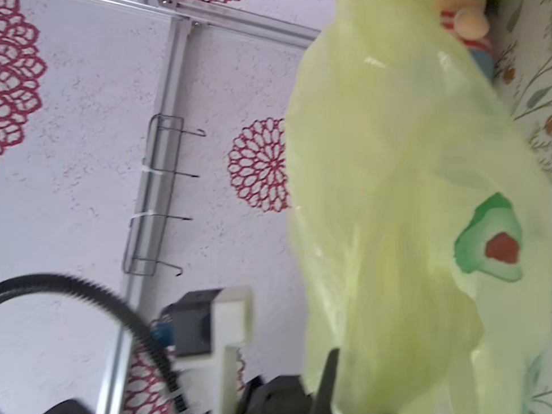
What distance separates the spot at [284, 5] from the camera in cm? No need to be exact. 66
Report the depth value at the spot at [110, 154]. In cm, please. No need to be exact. 71
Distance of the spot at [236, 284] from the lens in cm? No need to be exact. 73
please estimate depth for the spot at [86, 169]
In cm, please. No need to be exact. 71
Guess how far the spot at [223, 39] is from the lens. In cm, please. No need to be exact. 73
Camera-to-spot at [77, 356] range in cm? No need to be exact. 71
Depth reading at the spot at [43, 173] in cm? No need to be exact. 70
